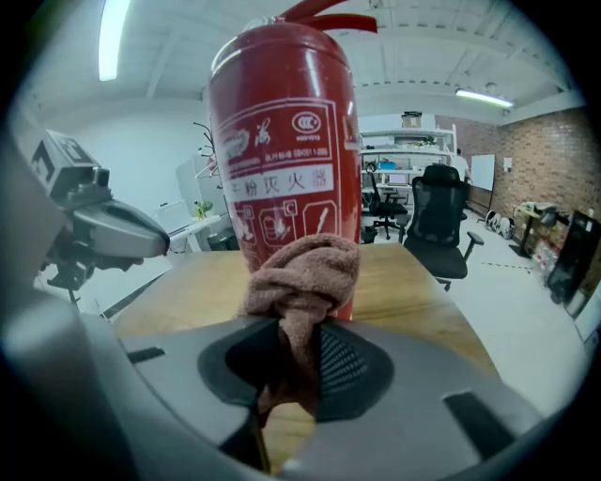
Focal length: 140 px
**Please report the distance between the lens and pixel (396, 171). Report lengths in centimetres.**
225.4

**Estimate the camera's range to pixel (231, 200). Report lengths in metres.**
0.086

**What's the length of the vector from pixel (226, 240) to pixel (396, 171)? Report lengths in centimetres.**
309.2

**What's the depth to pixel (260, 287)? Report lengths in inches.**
3.3

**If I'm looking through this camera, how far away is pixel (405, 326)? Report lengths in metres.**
0.216

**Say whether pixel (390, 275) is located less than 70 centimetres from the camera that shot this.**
yes

